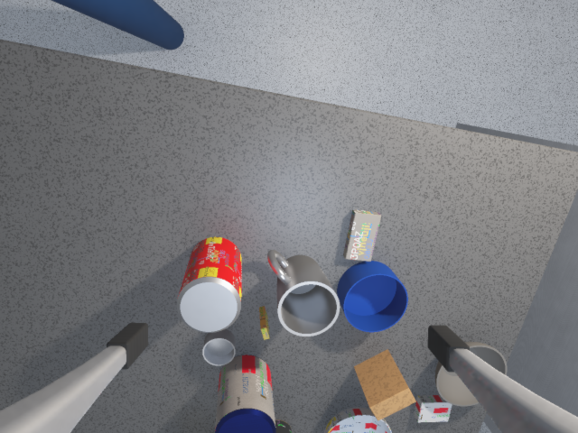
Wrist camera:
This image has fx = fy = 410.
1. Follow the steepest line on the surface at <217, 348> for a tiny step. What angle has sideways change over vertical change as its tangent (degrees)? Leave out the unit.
90
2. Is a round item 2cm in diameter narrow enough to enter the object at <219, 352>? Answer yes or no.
Yes.
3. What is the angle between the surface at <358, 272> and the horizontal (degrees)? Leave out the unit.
90
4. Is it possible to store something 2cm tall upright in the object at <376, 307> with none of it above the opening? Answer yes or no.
Yes.
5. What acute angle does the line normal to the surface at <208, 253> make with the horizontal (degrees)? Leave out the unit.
0
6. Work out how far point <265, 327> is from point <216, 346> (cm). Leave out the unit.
10
